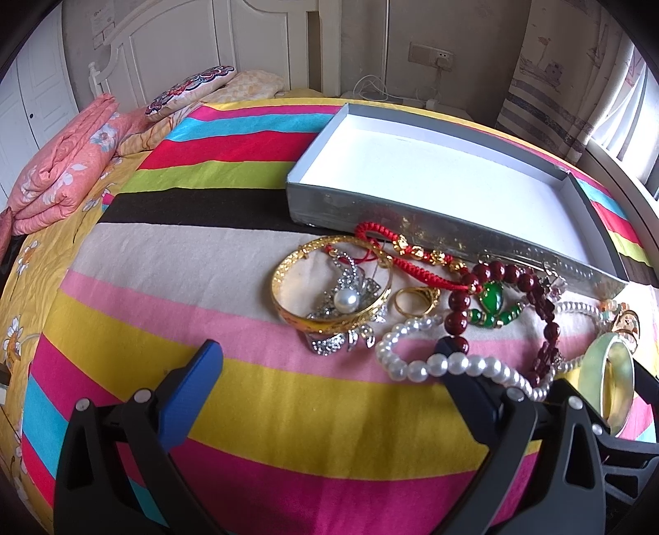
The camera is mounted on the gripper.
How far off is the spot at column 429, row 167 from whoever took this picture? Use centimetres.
20 centimetres.
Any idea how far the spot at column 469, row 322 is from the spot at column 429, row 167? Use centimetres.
15 centimetres.
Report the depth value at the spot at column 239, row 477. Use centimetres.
8 centimetres.
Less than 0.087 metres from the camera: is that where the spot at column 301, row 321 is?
No.
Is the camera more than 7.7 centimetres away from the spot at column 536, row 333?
Yes.
